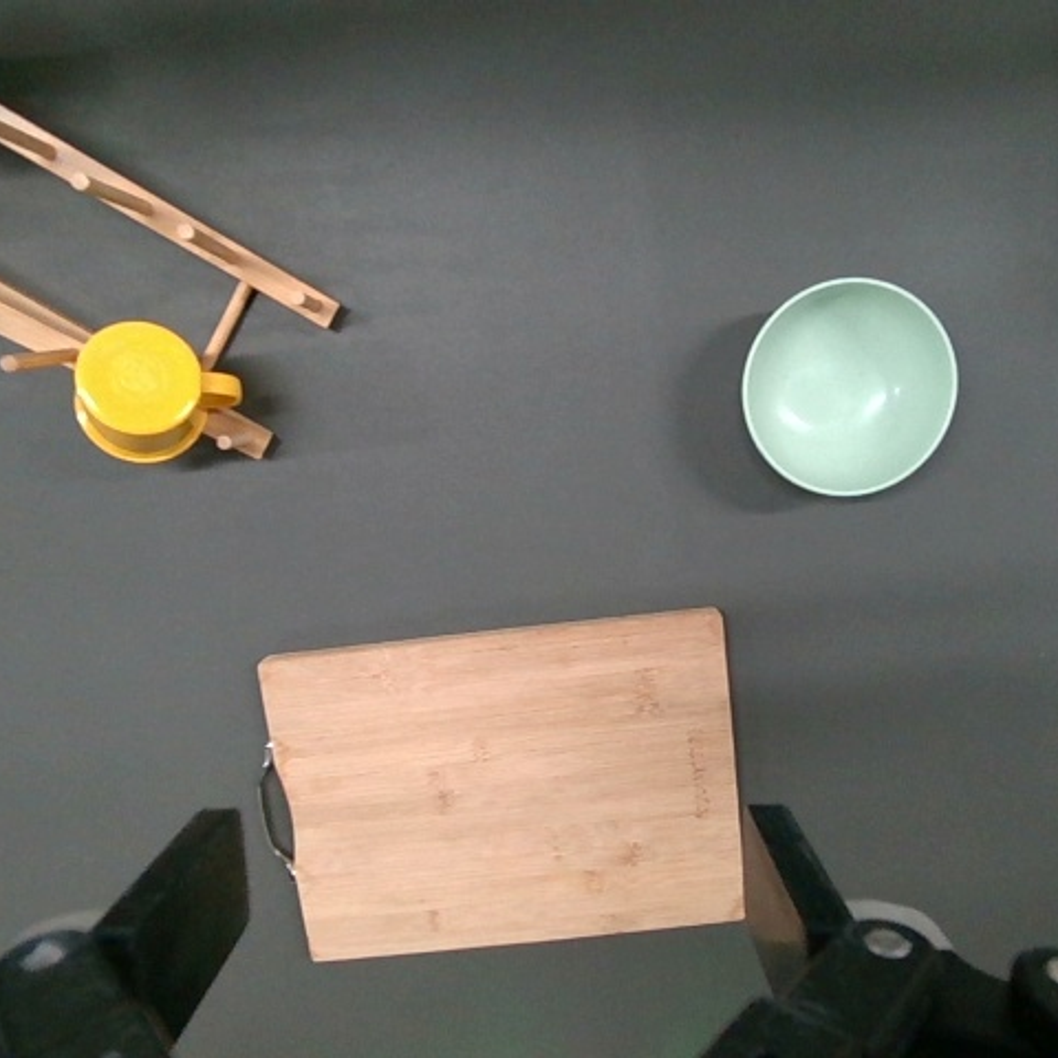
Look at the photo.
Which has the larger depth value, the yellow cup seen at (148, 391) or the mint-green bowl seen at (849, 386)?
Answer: The mint-green bowl lies farther out.
